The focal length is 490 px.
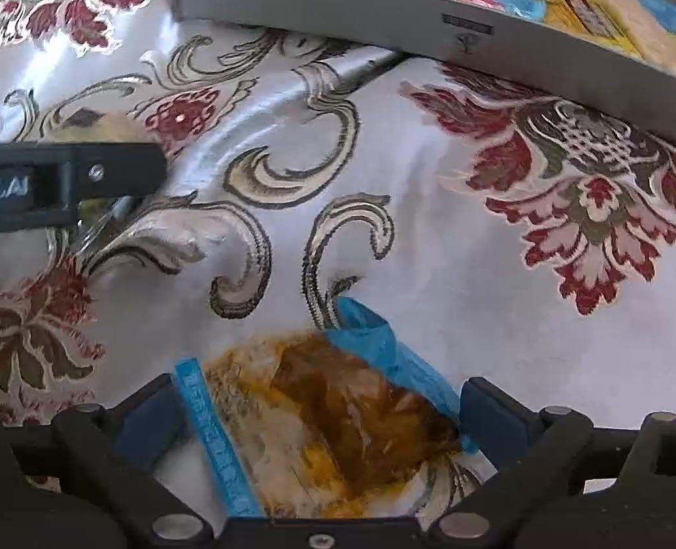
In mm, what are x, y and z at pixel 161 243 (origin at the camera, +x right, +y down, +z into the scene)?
(-64, -11, 168)

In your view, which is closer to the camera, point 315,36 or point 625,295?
point 625,295

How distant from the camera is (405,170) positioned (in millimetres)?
187

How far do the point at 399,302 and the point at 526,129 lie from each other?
0.316 ft

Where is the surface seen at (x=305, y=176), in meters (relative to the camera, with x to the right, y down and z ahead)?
(-0.012, -0.037, 0.182)

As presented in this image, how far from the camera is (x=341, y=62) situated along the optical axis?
0.22 m

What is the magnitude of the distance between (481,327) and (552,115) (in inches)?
4.21

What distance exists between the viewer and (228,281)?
0.17 metres

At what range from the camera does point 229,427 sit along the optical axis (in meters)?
0.12

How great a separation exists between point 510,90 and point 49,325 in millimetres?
223

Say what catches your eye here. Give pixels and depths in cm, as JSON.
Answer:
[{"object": "blue-edged snack packet", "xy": [323, 413], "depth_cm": 11.9}]

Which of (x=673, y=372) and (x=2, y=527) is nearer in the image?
(x=2, y=527)

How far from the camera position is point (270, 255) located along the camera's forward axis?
0.567 feet

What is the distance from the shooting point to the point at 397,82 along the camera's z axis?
0.21m

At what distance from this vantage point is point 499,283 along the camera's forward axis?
17.2 centimetres

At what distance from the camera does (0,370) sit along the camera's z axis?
14.0 centimetres

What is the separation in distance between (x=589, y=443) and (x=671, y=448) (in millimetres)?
18

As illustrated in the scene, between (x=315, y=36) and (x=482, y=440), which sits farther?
(x=315, y=36)
